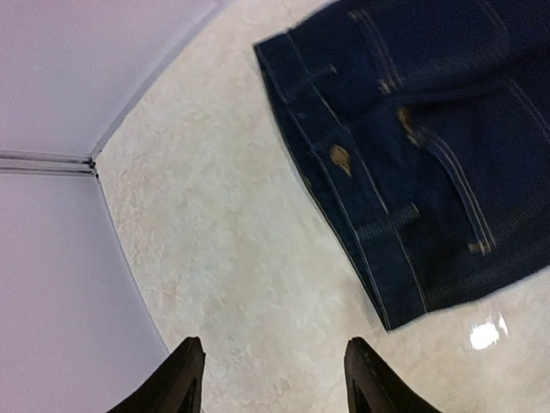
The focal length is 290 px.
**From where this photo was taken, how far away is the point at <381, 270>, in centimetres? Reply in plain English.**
In this image, the depth of the point at <381, 270> is roughly 24.8 centimetres.

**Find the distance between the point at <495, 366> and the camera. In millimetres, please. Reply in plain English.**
The camera sees the point at <495, 366> at a depth of 203 millimetres.

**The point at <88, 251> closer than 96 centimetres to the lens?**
yes

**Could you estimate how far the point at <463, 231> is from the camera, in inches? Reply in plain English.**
Looking through the camera, the point at <463, 231> is about 8.2 inches away.

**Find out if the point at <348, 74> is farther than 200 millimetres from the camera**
yes

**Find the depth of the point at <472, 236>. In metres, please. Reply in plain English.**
The camera is separated from the point at <472, 236> by 0.206 metres.

